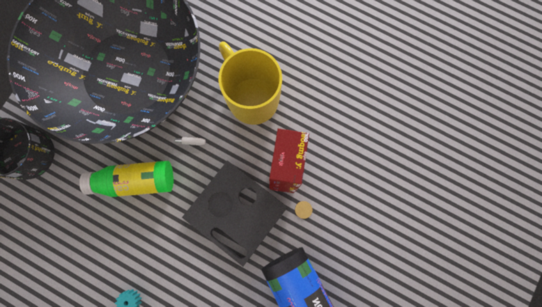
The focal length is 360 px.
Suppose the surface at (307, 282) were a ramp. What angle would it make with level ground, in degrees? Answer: 29
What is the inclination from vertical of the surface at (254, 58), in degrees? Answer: 0
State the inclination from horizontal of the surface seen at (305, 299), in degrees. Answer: 7
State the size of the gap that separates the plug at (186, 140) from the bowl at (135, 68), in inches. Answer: 1.5
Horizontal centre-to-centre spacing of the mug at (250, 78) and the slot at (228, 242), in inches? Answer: 8.1
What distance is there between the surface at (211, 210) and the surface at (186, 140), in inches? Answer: 4.2
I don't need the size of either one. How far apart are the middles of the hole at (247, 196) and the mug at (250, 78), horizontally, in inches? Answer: 5.6
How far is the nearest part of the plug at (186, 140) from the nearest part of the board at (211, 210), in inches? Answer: 1.7
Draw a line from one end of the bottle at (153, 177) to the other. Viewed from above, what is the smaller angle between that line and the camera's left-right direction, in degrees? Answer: 5
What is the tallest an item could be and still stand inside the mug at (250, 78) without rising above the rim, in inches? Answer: 3.4
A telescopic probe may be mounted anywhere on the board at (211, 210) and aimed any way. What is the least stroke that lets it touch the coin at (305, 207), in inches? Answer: 0.4
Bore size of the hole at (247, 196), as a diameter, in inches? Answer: 1.0
